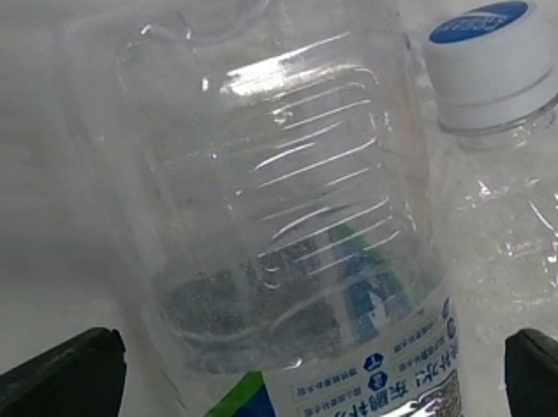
Prompt: Compute the depth of the white cap at (497,73) in camera coordinates. Report lengths in cm.
Response: 15.8

Prompt: Do you think the spot at (120,60) or the spot at (513,375) is closer to the camera?
Response: spot at (513,375)

Prompt: What distance is there between the white cap at (497,73) and the spot at (534,410), in cm?
Response: 7.8

Prompt: What's the z-distance of the spot at (104,48) from the camera, in cm?
Response: 16.5

Prompt: Compute the depth of the spot at (73,386) in camera coordinates. Report lengths in cm.
Response: 12.6

Prompt: depth from camera for the spot at (534,410)
Report lengths in cm.
Response: 12.1

Prompt: Measure the straight-line distance from the spot at (104,48) to the spot at (73,386). Report lengths in cm.
Response: 7.9

Prompt: What is the direct line distance between the spot at (120,60) and the spot at (9,20), in cm?
Response: 2.4

